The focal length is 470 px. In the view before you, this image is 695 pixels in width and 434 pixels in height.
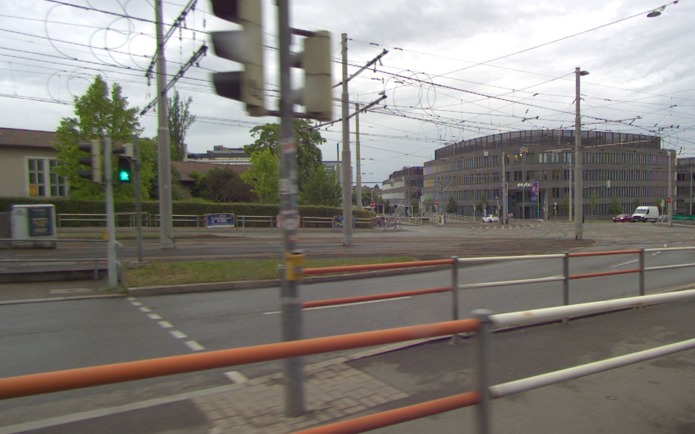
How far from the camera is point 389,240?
22.3m

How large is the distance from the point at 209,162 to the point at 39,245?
42.7 meters

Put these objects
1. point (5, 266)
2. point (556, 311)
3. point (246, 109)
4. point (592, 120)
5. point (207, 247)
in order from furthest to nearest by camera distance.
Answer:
point (592, 120), point (207, 247), point (5, 266), point (556, 311), point (246, 109)

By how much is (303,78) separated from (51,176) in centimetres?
5743

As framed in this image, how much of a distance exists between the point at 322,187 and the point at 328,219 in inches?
423

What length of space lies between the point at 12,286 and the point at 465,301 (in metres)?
8.99

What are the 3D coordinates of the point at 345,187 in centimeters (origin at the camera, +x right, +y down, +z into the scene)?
(-6, -129, 2115)

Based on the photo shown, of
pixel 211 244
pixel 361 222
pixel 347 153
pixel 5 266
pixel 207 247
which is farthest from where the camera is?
pixel 361 222

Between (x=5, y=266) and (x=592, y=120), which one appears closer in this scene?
(x=5, y=266)

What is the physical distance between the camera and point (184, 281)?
417 inches

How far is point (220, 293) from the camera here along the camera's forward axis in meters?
10.5

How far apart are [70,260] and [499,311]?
36.0 feet

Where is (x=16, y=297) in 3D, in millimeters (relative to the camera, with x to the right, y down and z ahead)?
(-5983, 1407, 8984)

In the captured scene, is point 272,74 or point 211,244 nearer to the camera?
point 272,74

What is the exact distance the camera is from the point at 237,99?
3.33 m

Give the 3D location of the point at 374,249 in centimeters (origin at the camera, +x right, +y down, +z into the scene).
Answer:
(103, 119, 1761)

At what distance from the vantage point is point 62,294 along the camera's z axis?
9376 millimetres

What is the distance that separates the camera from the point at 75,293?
9.46 meters

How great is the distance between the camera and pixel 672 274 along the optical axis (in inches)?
493

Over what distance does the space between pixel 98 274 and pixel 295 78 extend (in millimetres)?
9877

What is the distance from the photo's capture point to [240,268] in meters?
11.8

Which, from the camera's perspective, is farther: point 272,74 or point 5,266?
point 5,266

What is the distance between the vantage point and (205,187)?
57962 mm
